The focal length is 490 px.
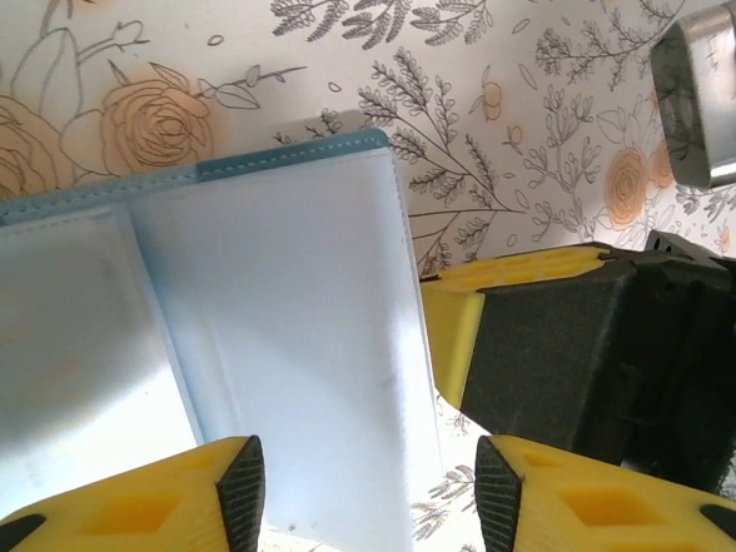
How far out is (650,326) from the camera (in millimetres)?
119

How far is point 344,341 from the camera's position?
146 mm

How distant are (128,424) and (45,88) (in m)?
0.080

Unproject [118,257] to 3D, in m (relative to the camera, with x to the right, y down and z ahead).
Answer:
(-0.059, -0.004, 0.113)

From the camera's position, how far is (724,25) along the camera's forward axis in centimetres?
10.6

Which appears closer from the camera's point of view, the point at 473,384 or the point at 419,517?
the point at 473,384

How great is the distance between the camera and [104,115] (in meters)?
0.111

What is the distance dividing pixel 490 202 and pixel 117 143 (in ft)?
0.430

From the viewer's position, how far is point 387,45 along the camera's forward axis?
15.3 cm

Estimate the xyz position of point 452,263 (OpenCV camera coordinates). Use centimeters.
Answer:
(3.2, -0.5, 18.3)

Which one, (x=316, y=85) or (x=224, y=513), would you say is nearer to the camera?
(x=224, y=513)

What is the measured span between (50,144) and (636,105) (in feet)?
0.814

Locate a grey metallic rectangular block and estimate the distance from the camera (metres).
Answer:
[707,98], 0.112 metres

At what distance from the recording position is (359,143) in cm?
14.7

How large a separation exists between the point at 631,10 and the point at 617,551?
246 mm

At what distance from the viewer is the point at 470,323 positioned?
0.430 feet

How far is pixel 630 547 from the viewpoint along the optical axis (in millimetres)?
57

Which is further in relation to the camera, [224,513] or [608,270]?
[608,270]
